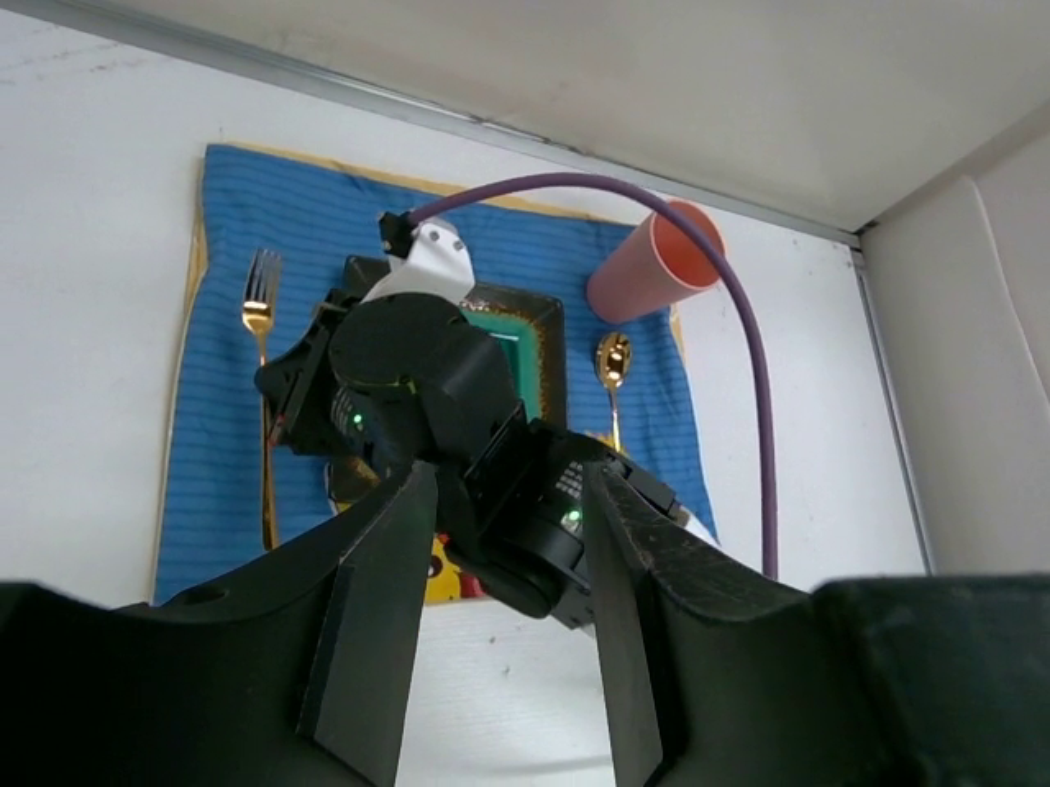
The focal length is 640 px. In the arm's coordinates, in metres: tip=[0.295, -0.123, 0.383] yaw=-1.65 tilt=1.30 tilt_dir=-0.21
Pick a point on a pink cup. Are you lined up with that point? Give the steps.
Pink cup: at (658, 269)
Going straight down, the gripper lands at: (300, 598)
Gap right in the picture ~ 0.247 m
Gap up in the picture ~ 0.271 m
Picture right, in the arm's axes = (cos(yaw), sin(yaw)) = (cos(-1.65), sin(-1.65)) = (-0.079, -0.997)
Picture up, in the arm's axes = (-sin(yaw), cos(yaw)) = (0.997, -0.079)
Move = gap right * picture right + gap up * picture up = 0.247 * (-0.079, -0.997) + 0.271 * (0.997, -0.079) = (0.251, -0.268) m
Target = tip + move = (0.295, -0.123) + (0.251, -0.268) = (0.546, -0.391) m
Distance to move = sqrt(0.251**2 + (-0.268)**2) = 0.367 m
Lined up (within 0.02 m)? 0.367 >= 0.02, so no
